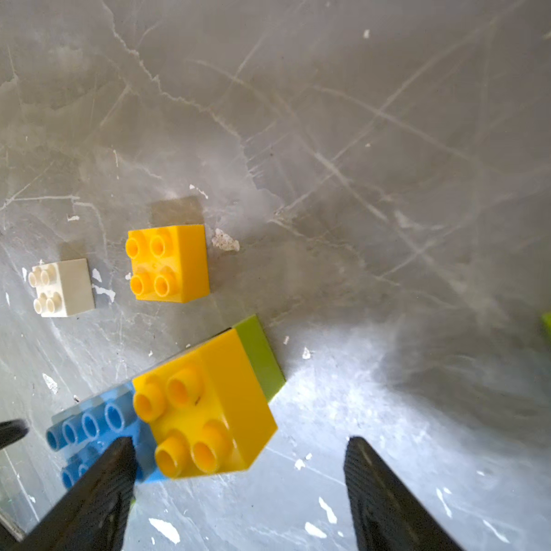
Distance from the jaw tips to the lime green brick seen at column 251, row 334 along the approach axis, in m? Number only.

0.042

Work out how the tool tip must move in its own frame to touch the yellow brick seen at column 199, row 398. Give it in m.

left by 0.012, up by 0.016, forward by 0.005

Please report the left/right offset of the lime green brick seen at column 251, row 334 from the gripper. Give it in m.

right by 0.005

